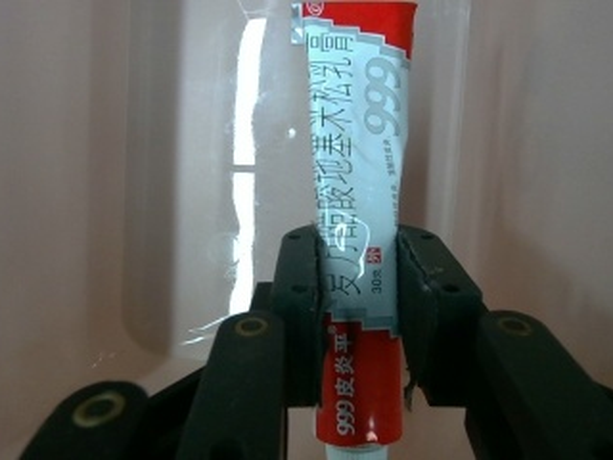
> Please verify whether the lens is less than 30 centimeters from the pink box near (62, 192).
Yes
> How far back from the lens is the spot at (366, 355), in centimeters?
9.6
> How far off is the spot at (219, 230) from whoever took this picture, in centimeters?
18.5
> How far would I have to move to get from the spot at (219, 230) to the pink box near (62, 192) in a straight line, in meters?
0.061
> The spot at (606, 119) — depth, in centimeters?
16.4
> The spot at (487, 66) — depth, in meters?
0.167
